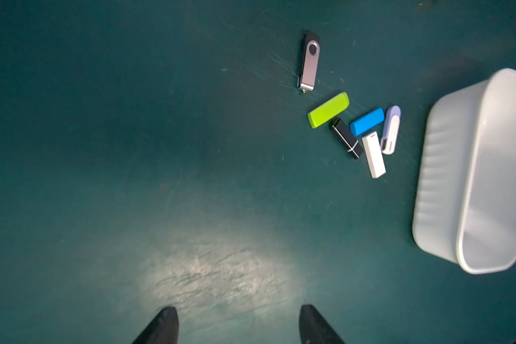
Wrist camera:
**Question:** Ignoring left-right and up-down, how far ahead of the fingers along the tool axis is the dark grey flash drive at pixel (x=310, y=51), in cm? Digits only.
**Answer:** 20.2

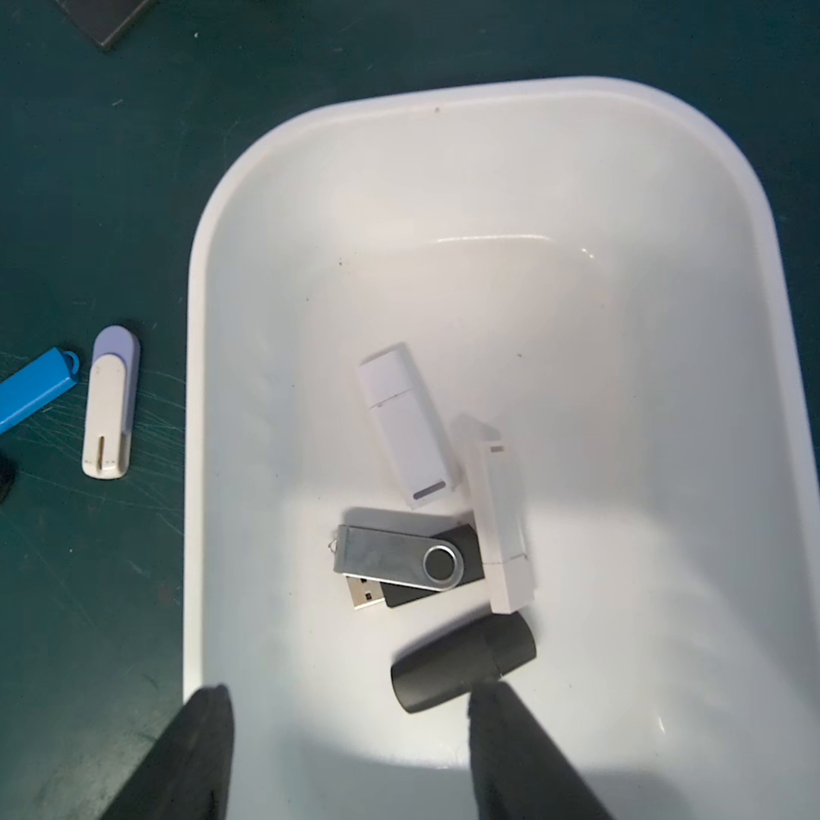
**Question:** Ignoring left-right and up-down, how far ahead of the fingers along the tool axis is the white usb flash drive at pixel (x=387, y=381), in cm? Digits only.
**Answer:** 13.7

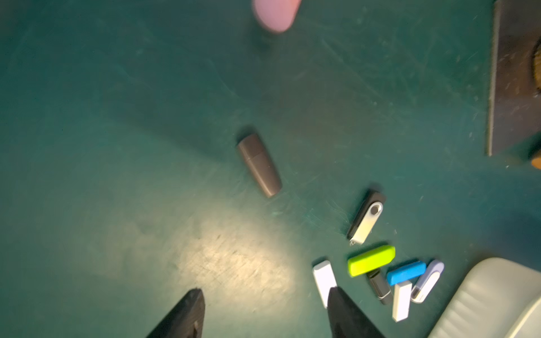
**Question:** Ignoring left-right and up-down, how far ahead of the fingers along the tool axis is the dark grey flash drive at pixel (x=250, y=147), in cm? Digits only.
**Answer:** 8.4

